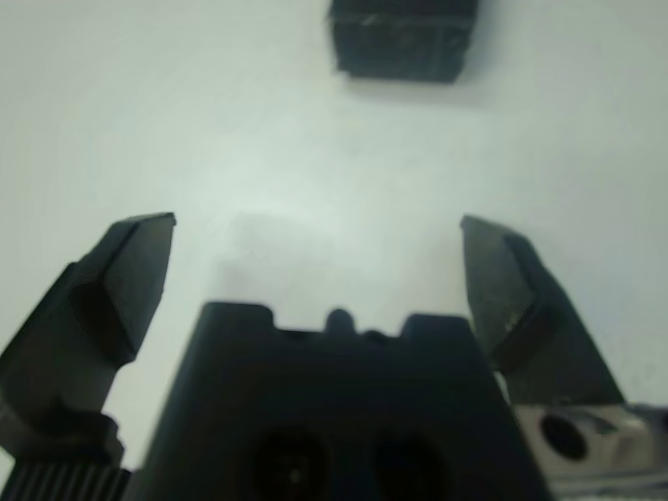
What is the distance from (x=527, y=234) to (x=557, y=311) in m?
0.06

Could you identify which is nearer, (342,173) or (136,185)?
(342,173)

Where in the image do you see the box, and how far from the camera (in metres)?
(402,36), 0.122 metres

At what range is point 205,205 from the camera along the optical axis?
0.476 ft

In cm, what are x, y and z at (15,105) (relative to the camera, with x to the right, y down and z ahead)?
(-19.8, -9.6, 19.7)

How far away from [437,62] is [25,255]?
22.4cm

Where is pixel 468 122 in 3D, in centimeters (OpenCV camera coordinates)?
(6.3, -5.3, 12.6)

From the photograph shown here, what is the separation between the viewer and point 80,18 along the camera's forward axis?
0.20 m

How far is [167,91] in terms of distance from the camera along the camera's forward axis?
0.17 m

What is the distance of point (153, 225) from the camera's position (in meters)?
0.09

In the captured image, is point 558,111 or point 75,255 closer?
point 558,111

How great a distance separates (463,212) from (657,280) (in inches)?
2.56

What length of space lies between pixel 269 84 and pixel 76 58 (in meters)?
0.14

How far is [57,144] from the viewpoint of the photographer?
17.7cm

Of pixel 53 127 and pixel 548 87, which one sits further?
pixel 53 127

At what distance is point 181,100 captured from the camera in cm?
16.4

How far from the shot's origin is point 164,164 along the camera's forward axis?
15.6 cm

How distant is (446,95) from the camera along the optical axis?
132 mm
